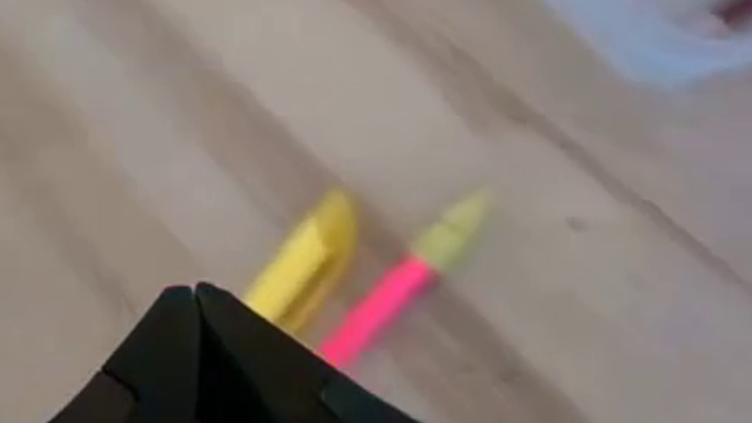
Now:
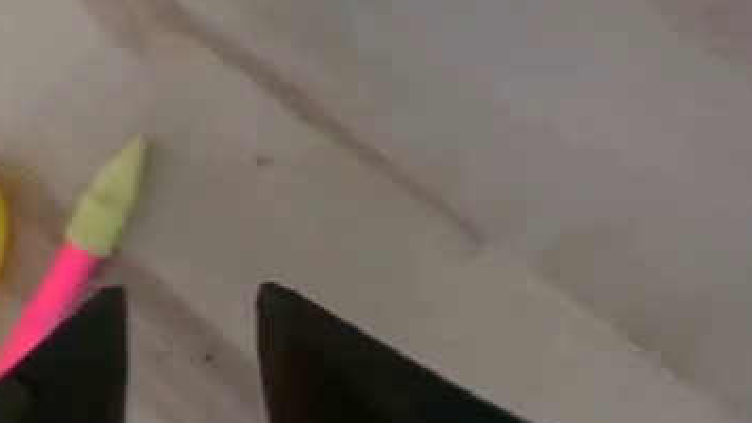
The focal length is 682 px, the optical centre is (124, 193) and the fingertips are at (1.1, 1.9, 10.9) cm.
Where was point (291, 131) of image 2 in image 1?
[605, 204]
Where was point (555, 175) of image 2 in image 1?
out of view
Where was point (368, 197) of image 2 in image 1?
[667, 267]
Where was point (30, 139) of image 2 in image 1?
[378, 183]
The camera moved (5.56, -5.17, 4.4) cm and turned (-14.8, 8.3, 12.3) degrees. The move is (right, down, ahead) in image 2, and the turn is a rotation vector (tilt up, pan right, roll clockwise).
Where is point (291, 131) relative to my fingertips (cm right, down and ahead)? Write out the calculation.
Same point in image 1: (605, 204)
Lens distortion: small
Without the rotation = (605, 204) rotated by (14.8, -8.3, -12.3) degrees = (462, -58)
Disparity in y = -58 - 131 = -189 px
Pixels from centre = -58 - 193 = -251 px
Depth = (focal length * move down - pixels from centre * move ahead) / disparity = (682 * (-5.17) - (-251) * 4.4) / (-189) = (-3525.94 - (-1104.4)) / (-189) = -2421.54 / (-189) = 12.8 cm
Right of the camera = (x - centre x) * depth / focal length = (291 - 124) * 12.8 / 682 = 3.1 cm
Down from the camera = (y - centre y) * depth / focal length = (131 - 193) * 12.8 / 682 = -1.2 cm
From the fingertips = (right, down, depth) - fingertips = (3.1, -1.2, 12.8) - (1.1, 1.9, 10.9) = (2.0, -3.1, 1.9) cm
Between the fingers? no
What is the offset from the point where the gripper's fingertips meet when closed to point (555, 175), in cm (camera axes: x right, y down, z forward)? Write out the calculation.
Same point in image 1: out of view, so can't triangulate
Depth by eye ≈ 12.0 cm
Right of the camera = (x - centre x) * depth / focal length = (555 - 124) * 12.0 / 682 = 7.6 cm
Down from the camera = (y - centre y) * depth / focal length = (175 - 193) * 12.0 / 682 = -0.3 cm
From the fingertips = (right, down, depth) - fingertips = (7.6, -0.3, 12.0) - (1.1, 1.9, 10.9) = (6.5, -2.2, 1.1) cm
Between the fingers? no
